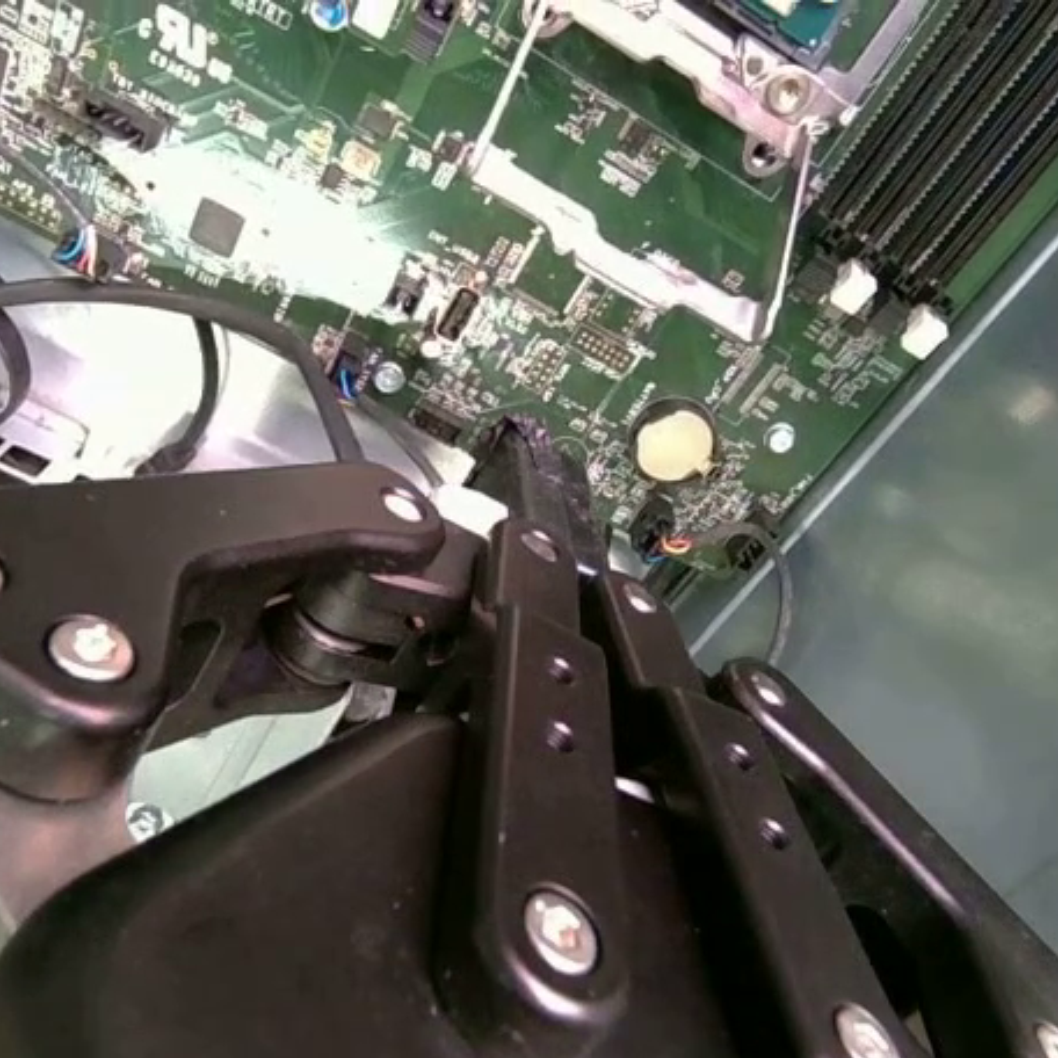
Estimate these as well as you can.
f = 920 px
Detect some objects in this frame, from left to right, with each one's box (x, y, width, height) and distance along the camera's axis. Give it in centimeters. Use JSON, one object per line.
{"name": "black plastic part", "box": [77, 88, 92, 63], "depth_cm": 19.7}
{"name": "black cable", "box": [137, 318, 83, 158], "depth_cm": 25.8}
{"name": "black plastic part", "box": [629, 492, 46, 67], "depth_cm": 23.8}
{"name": "black cable", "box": [696, 522, 100, 144], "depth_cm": 25.3}
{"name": "black memory slot", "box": [819, 0, 188, 225], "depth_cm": 19.5}

